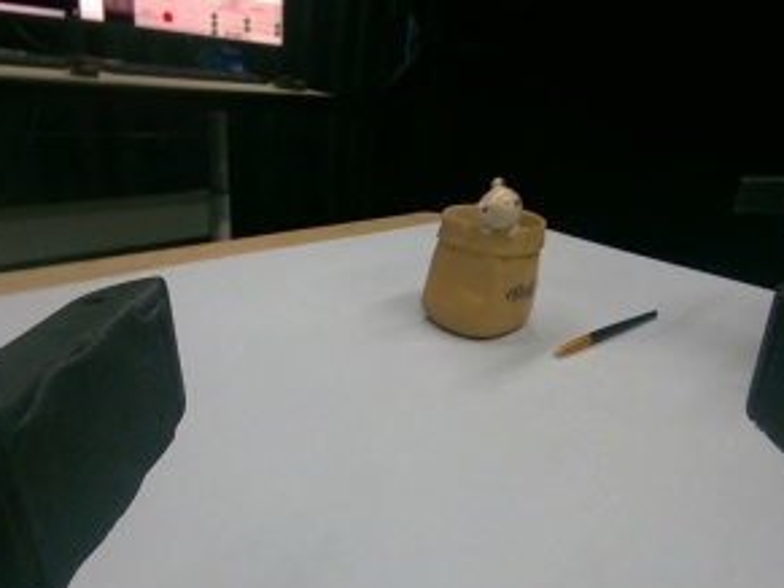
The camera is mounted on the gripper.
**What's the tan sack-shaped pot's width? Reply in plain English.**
Probably around 0.079m.

